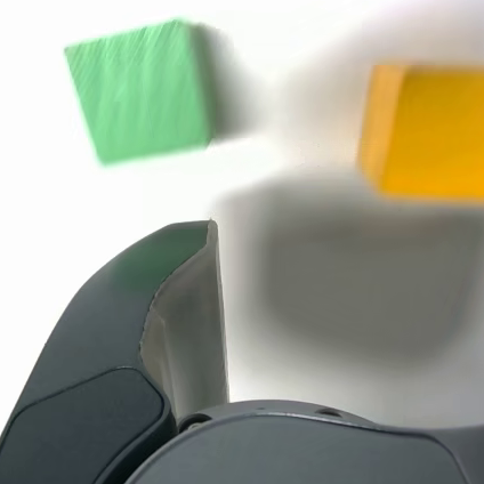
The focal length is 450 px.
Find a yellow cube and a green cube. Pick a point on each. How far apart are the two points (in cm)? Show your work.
Yellow cube: pixel (445, 128), depth ~ 13.6 cm
Green cube: pixel (138, 78), depth ~ 13.8 cm
Gap in the image plane ~ 9.6 cm
Depth gap = 13.8 - 13.6 = 0.2 cm
Distance = sqrt(gap in the image plane**2 + depth gap**2) = sqrt(9.6**2 + 0.2**2) = 9.6 cm
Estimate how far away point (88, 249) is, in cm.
21.2
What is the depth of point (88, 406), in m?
0.069
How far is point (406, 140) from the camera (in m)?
0.139
